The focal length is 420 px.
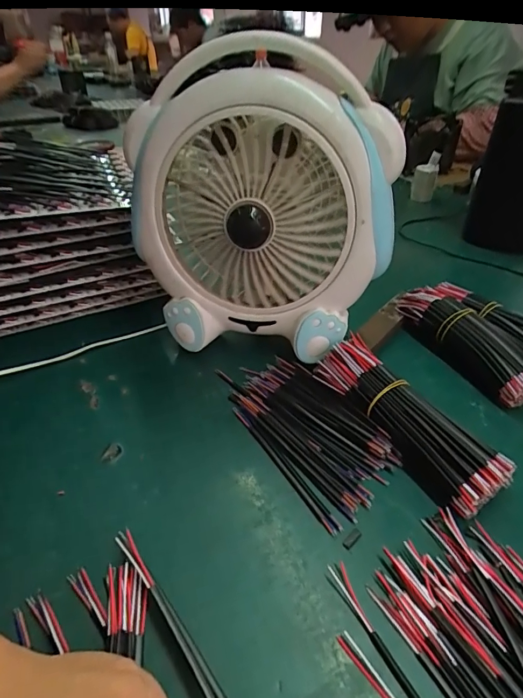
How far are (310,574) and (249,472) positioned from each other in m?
0.090

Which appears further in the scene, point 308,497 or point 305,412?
point 305,412

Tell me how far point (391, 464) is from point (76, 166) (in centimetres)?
51.8

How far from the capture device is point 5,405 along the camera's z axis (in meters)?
0.402

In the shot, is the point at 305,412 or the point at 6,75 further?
the point at 6,75

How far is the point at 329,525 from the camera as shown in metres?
0.305

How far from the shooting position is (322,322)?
415mm

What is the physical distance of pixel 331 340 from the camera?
1.376 ft

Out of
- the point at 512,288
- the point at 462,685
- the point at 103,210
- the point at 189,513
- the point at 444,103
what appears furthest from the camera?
the point at 444,103

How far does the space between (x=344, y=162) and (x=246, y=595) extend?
0.331 m

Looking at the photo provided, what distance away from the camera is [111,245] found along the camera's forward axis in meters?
0.503

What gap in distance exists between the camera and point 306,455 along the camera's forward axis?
1.156 ft

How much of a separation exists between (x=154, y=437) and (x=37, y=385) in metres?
0.148

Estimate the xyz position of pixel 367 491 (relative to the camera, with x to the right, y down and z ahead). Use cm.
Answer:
(8.3, 11.1, 32.6)

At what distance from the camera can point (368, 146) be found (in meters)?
0.345

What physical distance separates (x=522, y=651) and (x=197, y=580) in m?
0.195

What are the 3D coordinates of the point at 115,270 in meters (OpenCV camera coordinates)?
(-0.182, -0.098, 0.523)

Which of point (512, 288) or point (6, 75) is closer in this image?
point (512, 288)

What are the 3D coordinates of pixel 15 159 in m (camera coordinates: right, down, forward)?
(-0.293, -0.226, 0.499)

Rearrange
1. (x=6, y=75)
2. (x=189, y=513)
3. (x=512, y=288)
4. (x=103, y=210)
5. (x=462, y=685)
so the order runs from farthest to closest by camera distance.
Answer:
(x=6, y=75)
(x=512, y=288)
(x=103, y=210)
(x=189, y=513)
(x=462, y=685)

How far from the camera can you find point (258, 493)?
12.86 inches

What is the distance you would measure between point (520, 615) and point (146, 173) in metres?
0.420

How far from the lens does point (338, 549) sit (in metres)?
0.292
